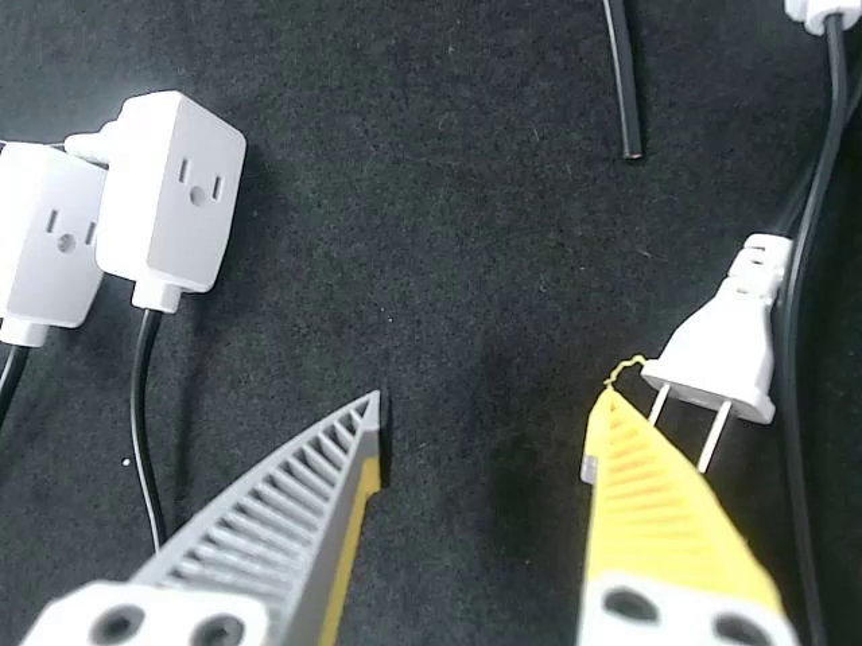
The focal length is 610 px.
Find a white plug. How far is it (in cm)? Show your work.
Position in the image: (49, 189)
Edges: (52, 148), (52, 325)
Span in pixels = 325 - 148 = 177 px
Actual span ~ 5.1 cm
Depth = focal length * actual span / span in pixels = 610 * 5.1 / 177 = 17.6 cm
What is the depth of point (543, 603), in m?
0.14
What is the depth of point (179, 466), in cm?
17.2
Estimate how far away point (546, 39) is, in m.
0.16
